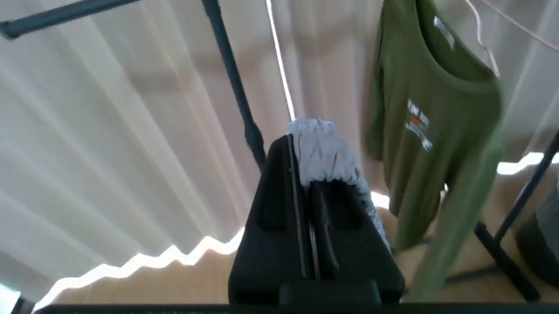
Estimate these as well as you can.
Which one is closer up, the spot at pixel (x=496, y=269) or the spot at pixel (x=413, y=167)? Format: JSON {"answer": "spot at pixel (x=413, y=167)"}
Distance of the spot at pixel (x=314, y=80) from the lens (centimetres)? Format: JSON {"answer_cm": 72}
The spot at pixel (x=77, y=288) or the spot at pixel (x=304, y=112): which one is farther away from the camera? Format: JSON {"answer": "spot at pixel (x=77, y=288)"}
Please estimate how far the spot at pixel (x=413, y=167) lies from the spot at pixel (x=172, y=242). [centimetres] Format: JSON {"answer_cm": 96}
Looking at this photo, what's the depth of the spot at pixel (x=174, y=289) (centimetres)? Format: JSON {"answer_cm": 118}
Please tell me the depth of the spot at pixel (x=172, y=242) as seen from the camera. [centimetres] Format: JSON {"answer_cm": 114}
Estimate the distance that separates the spot at pixel (x=77, y=288) and the spot at pixel (x=314, y=80). [centimetres] Format: JSON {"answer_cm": 142}
